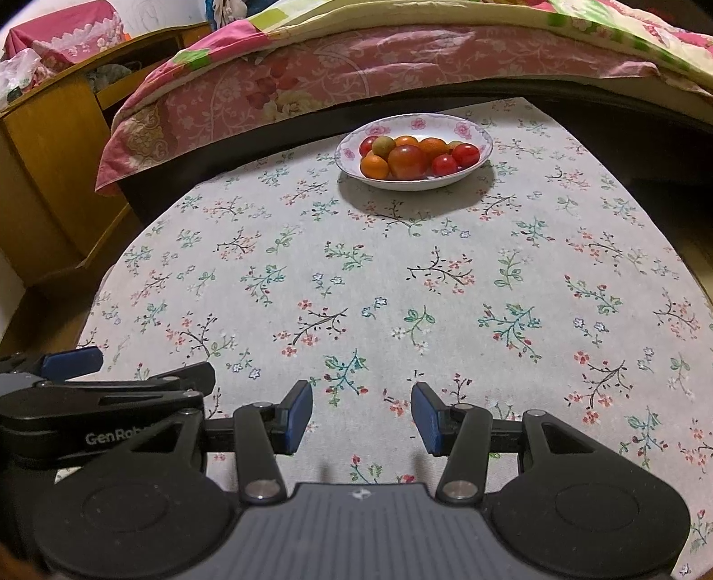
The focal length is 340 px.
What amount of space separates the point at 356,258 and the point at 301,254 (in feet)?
0.184

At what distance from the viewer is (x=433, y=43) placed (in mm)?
370

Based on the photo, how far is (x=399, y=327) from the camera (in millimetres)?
244

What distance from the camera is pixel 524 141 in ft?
1.260

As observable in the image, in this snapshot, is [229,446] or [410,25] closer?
[229,446]

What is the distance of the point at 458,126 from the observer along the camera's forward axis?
383 millimetres

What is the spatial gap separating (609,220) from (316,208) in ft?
1.040

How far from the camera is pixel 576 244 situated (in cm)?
25.8

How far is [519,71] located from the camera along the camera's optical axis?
378 mm

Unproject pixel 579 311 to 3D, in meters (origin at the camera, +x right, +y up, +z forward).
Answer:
(0.170, -0.014, 0.217)

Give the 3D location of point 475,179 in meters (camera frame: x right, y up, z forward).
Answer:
(0.131, 0.124, 0.345)

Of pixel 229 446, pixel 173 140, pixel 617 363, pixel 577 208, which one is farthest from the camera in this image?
pixel 173 140

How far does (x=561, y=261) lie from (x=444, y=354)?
13.8 cm

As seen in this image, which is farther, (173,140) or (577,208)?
(173,140)

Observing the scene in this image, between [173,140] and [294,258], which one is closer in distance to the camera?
[294,258]

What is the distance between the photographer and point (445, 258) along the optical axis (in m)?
0.279

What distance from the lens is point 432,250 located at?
28.8 centimetres

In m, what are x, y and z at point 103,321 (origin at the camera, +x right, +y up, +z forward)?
(-0.299, -0.031, 0.316)

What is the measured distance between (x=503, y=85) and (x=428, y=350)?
0.430m

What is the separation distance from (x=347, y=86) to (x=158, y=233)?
0.329 meters

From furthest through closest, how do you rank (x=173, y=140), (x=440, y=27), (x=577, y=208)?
(x=173, y=140) → (x=440, y=27) → (x=577, y=208)

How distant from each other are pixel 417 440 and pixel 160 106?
1.912ft

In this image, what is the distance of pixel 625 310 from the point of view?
0.673ft
